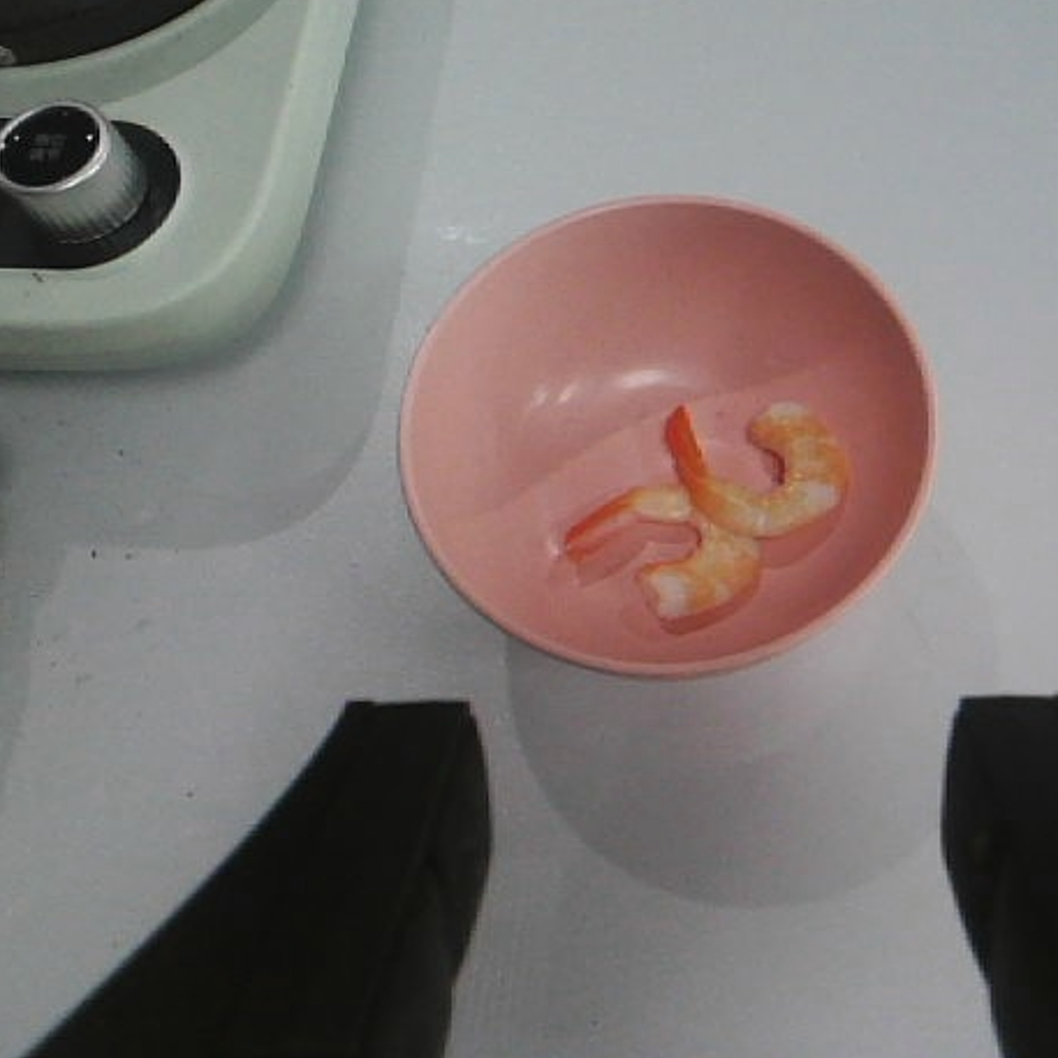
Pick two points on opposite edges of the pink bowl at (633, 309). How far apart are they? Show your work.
Real size ≈ 13.2 cm
Opposite edges: (401, 436), (934, 436)
Size in pixels = 934 - 401 = 533 px
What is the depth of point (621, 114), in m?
0.405
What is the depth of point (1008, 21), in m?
0.419
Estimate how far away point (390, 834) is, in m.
0.101
